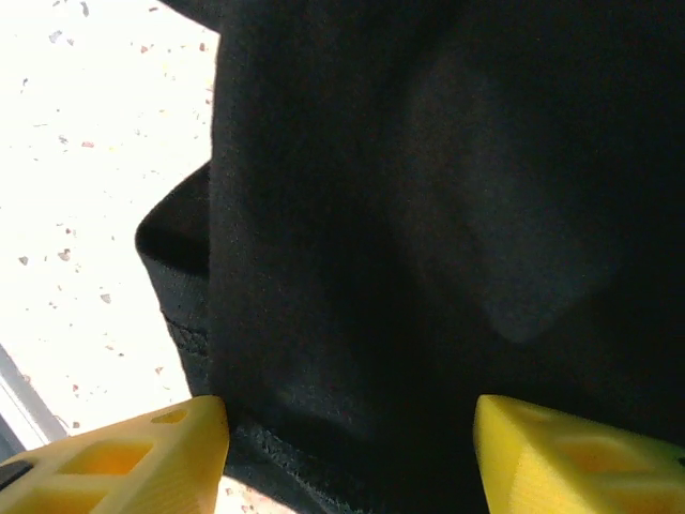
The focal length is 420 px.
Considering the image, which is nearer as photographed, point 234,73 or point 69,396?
point 234,73

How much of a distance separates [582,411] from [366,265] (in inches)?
2.11

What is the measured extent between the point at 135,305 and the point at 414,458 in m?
0.08

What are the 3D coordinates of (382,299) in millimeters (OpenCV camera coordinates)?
(8, 8, 89)

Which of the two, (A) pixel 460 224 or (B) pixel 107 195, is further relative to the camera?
(B) pixel 107 195

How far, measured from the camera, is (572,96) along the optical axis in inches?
3.16

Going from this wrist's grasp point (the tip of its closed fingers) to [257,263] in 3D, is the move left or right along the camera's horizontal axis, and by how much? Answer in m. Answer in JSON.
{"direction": "left", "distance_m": 0.018}

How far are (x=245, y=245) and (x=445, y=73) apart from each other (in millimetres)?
52

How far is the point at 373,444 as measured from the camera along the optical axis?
86 millimetres

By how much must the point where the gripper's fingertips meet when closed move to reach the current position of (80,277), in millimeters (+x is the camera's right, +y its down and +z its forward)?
(-72, -30, 19)

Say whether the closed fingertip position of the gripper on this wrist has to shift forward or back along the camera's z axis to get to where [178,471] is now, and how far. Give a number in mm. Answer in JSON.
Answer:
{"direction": "back", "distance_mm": 24}

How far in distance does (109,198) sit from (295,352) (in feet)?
0.22

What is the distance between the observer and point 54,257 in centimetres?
11.2

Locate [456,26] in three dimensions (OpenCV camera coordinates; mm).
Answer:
(22, -47, 82)

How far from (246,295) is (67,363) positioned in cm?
6.8

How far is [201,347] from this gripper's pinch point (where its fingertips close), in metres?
0.04

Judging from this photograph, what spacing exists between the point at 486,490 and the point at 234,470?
56 millimetres

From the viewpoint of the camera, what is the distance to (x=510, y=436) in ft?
0.24

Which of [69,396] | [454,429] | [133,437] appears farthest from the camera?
[69,396]

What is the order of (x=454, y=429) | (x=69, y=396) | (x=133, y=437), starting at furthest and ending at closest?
(x=69, y=396) → (x=454, y=429) → (x=133, y=437)

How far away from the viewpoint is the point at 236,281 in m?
0.08

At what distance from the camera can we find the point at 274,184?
0.08 metres

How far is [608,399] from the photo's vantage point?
0.273 feet

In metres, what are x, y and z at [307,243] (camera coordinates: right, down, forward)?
(-0.007, -0.003, 0.081)

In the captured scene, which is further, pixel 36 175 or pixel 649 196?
pixel 36 175

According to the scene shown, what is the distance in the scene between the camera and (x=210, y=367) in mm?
88

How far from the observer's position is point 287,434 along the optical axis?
0.286 feet
